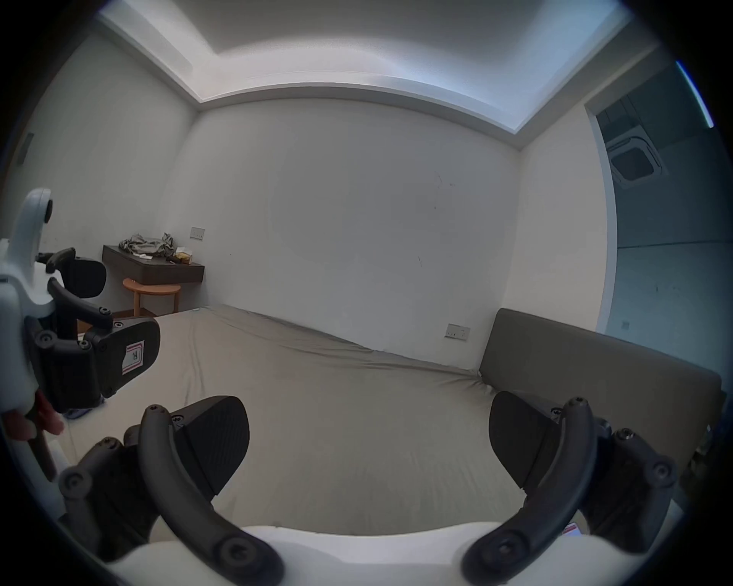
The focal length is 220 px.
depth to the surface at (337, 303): 1.43 metres
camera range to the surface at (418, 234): 1.38 metres
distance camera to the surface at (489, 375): 1.22 metres
